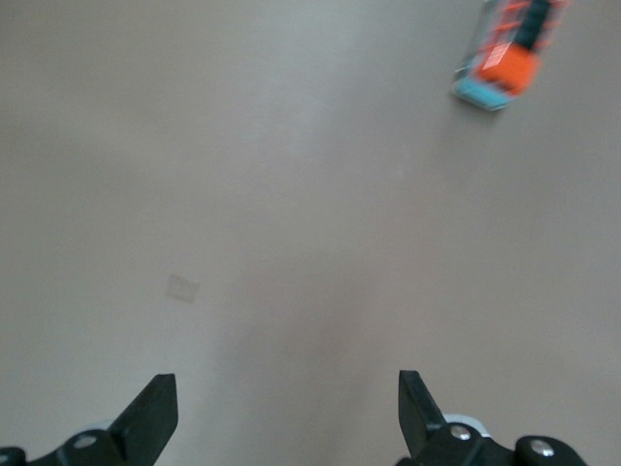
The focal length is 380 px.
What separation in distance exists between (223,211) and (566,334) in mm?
385

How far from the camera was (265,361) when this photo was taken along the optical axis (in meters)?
0.384

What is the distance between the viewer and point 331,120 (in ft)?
1.203

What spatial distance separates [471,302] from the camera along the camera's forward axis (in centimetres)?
39.2

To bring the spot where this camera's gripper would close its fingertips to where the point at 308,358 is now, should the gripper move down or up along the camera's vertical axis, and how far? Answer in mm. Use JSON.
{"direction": "down", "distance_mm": 63}

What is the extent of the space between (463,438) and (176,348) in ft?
1.094

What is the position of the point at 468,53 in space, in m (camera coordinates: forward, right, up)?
(0.369, 0.153, 0.181)

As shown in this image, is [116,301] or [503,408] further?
[503,408]

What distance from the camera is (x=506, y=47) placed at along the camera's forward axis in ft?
1.081

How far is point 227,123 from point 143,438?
29.8cm

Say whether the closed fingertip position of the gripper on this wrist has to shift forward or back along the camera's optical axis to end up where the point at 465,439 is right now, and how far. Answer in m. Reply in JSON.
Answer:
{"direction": "back", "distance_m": 0.064}

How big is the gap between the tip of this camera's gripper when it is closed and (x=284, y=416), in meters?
0.259

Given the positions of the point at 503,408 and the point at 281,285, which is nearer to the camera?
the point at 281,285

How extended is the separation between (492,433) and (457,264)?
19.3cm

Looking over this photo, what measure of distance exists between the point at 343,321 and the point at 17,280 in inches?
12.61

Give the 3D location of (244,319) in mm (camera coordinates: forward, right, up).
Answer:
(378, -70, -83)

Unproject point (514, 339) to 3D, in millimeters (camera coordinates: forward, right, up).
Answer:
(399, 215, -109)

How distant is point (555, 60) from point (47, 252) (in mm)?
537

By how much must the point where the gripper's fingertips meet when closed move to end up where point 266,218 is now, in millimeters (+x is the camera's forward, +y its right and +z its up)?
(207, -36, 80)

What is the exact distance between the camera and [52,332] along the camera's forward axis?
36.7 cm

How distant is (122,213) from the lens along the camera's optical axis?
362 millimetres

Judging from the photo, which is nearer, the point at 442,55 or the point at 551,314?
the point at 442,55

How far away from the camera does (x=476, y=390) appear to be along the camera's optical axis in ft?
1.318

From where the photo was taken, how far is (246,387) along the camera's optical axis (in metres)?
0.385

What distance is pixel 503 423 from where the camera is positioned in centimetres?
40.7
